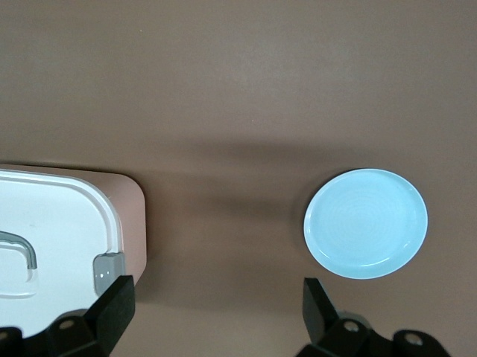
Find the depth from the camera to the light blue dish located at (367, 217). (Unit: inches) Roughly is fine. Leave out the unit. 18
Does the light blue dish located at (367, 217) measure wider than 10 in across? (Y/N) N
